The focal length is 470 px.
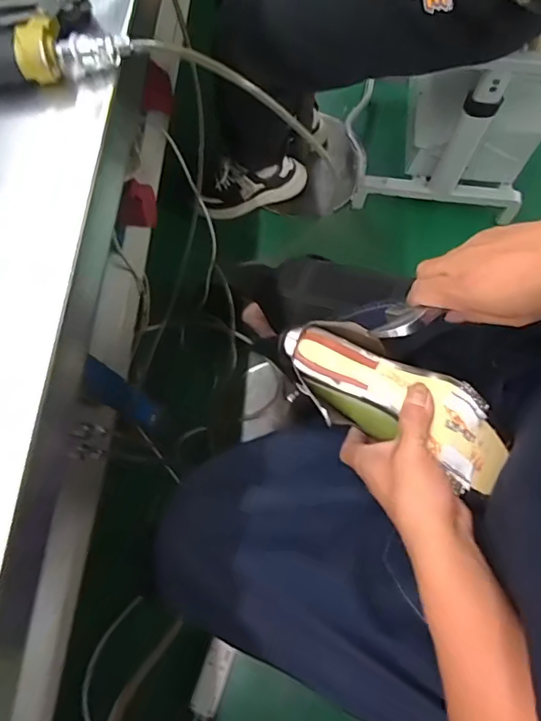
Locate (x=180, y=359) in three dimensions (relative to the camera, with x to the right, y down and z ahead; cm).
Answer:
(-19.0, -0.5, 100.0)

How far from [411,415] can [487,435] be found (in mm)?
79

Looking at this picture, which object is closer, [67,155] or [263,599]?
[67,155]

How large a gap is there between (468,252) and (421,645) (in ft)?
1.060

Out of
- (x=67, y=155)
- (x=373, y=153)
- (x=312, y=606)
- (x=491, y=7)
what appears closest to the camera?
(x=67, y=155)

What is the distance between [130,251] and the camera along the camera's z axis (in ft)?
2.647

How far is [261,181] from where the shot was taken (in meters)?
1.105

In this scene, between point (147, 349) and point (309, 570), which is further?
point (147, 349)

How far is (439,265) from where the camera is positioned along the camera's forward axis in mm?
388

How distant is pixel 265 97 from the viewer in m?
0.455

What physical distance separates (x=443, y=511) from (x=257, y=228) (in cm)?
94.5

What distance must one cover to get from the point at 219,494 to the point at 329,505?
0.110m

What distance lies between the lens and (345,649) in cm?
41.6

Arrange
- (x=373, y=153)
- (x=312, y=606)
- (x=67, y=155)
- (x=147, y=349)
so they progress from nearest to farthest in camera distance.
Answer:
1. (x=67, y=155)
2. (x=312, y=606)
3. (x=147, y=349)
4. (x=373, y=153)

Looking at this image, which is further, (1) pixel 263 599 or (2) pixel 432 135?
(2) pixel 432 135

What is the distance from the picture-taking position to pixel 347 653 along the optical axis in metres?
0.415

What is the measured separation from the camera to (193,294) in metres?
0.982

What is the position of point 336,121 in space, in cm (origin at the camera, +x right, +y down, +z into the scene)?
(17.7, -63.9, 121.2)

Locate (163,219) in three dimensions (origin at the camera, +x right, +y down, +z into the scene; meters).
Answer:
(-0.222, -0.299, 0.966)

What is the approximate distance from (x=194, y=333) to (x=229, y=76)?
632 mm

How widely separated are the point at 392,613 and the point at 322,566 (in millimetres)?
68

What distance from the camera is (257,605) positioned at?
44.3 cm

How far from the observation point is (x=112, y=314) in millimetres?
916
